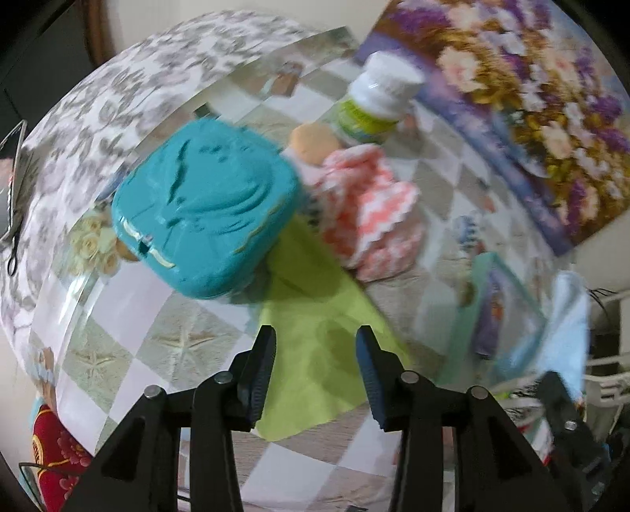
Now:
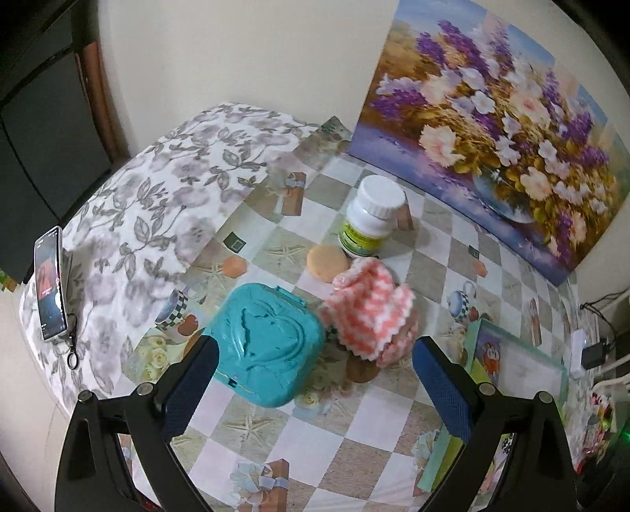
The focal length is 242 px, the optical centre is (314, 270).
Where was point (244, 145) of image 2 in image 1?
[239, 39]
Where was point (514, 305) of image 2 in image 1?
[520, 256]
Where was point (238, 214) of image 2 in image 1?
[216, 87]
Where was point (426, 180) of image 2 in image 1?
[439, 102]
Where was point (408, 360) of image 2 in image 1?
[406, 280]
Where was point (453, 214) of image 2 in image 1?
[464, 142]
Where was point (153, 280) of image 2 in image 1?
[105, 158]
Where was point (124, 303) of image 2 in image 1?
[69, 187]
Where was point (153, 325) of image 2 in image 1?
[92, 206]
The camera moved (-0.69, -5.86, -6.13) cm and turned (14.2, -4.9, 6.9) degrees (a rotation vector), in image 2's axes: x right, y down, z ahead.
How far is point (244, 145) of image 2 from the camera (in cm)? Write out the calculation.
Same point in image 1: (239, 39)
Lens distortion: too large to triangulate
Depth: about 40.4 cm
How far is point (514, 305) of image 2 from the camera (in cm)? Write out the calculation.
Same point in image 1: (520, 256)
Lens distortion: too large to triangulate
Depth: about 31.4 cm
